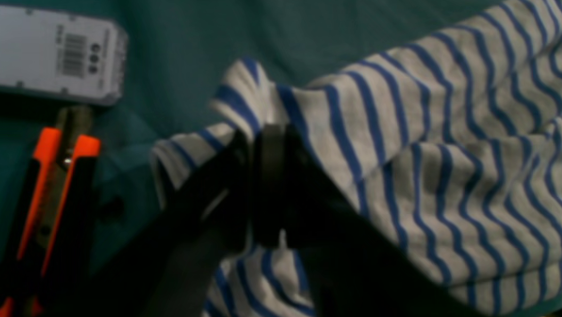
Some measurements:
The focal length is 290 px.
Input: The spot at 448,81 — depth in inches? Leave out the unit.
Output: 7.5
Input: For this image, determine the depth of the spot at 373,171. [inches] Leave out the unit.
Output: 7.1
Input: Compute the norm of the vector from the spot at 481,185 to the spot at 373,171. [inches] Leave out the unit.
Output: 3.1
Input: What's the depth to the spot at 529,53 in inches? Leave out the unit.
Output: 8.4
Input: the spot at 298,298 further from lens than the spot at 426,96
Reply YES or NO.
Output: NO
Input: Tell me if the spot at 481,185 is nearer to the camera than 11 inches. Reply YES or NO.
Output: YES
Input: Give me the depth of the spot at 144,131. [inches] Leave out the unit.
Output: 7.3
